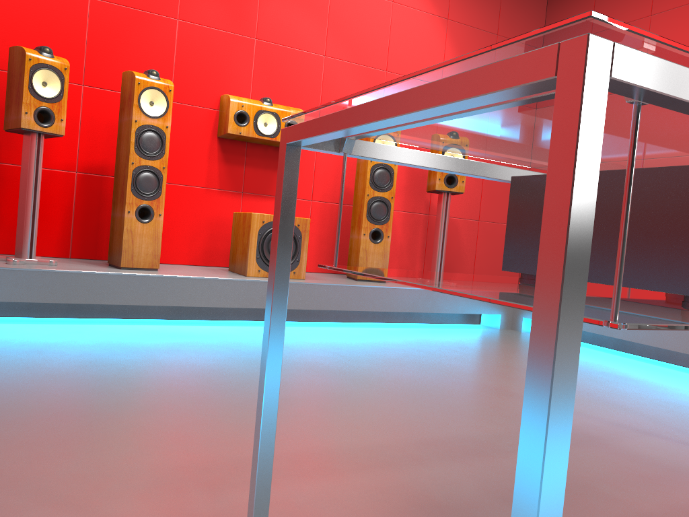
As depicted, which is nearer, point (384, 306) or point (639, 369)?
point (639, 369)

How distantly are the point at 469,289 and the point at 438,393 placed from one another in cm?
154

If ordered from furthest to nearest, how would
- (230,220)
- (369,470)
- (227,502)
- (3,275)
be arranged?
(230,220)
(3,275)
(369,470)
(227,502)

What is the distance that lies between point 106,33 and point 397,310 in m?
2.36

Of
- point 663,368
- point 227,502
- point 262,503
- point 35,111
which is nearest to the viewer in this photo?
point 262,503

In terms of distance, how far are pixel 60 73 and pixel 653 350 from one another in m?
3.44

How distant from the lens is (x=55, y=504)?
1.07m

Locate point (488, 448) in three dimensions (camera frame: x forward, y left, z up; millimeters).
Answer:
(1585, -383, -505)

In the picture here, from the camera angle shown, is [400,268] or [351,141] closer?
[351,141]

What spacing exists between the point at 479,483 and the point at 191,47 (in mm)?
3219

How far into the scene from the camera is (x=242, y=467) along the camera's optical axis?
4.30ft

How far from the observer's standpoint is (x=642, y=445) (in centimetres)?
173

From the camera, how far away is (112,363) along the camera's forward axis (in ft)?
6.98

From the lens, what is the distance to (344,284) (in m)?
3.42

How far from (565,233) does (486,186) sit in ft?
15.1

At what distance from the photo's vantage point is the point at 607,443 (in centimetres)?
172

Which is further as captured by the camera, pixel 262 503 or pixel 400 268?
pixel 400 268

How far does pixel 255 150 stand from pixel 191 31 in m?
0.82

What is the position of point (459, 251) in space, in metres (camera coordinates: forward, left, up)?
(4.79, -0.93, 0.06)

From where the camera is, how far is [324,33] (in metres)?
4.10

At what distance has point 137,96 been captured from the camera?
3.04m

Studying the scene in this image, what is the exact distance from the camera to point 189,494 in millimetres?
1157

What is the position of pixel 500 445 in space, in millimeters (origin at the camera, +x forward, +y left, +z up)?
(1615, -423, -507)
